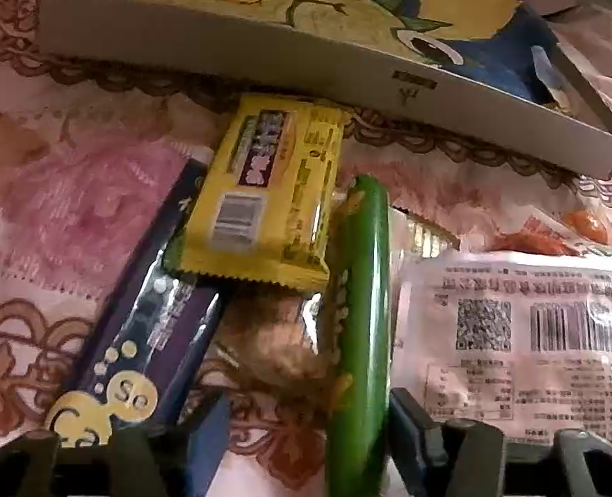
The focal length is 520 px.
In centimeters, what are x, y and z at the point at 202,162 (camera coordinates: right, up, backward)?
(-4.5, 3.8, -22.2)

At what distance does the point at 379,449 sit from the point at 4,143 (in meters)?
0.20

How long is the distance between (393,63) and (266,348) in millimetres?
150

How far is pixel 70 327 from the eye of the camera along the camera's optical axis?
6.37 inches

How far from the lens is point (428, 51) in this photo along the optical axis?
344 millimetres

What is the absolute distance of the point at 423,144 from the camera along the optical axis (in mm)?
282

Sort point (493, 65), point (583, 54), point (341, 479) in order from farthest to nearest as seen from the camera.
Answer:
point (583, 54) → point (493, 65) → point (341, 479)

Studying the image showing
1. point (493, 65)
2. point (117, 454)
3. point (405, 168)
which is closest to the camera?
point (117, 454)

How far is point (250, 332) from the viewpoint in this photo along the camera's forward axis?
6.95 inches

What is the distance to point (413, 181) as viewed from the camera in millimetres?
264

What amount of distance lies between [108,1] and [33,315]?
0.459 feet

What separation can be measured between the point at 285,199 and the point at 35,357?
0.11m

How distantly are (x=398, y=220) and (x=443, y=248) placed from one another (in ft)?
0.08

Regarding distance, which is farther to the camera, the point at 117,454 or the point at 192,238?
the point at 192,238

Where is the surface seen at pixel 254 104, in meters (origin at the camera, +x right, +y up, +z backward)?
(-0.024, 0.069, -0.239)

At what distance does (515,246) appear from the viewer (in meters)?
0.23

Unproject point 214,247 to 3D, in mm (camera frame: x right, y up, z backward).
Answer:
(-33, 1, -182)

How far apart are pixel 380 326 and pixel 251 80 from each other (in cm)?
14.6

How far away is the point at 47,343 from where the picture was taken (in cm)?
15.6

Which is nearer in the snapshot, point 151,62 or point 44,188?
point 44,188

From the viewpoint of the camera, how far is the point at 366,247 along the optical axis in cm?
17.9

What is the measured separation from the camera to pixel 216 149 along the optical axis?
0.759 ft

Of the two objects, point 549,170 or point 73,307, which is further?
point 549,170
